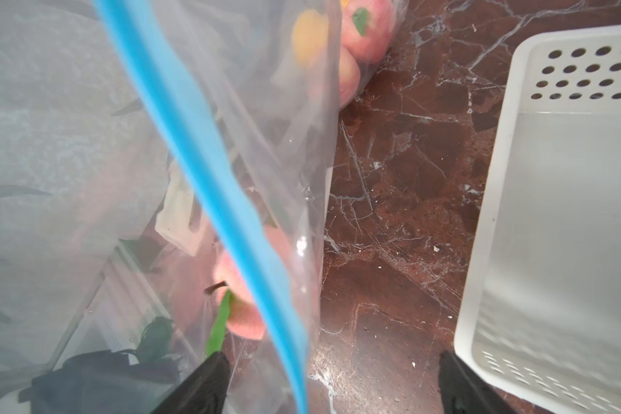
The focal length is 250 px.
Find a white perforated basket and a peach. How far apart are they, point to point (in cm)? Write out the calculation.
White perforated basket: at (574, 324), depth: about 21.2 cm
Peach: at (367, 15), depth: about 30.0 cm
Offset in the image plane: about 35.7 cm
Depth offset = 30.0 - 21.2 = 8.8 cm
Straight-line distance = sqrt(offset in the image plane^2 + depth offset^2) = sqrt(35.7^2 + 8.8^2) = 36.8 cm
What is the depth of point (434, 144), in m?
0.30
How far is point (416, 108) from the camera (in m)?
0.32
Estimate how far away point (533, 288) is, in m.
0.23
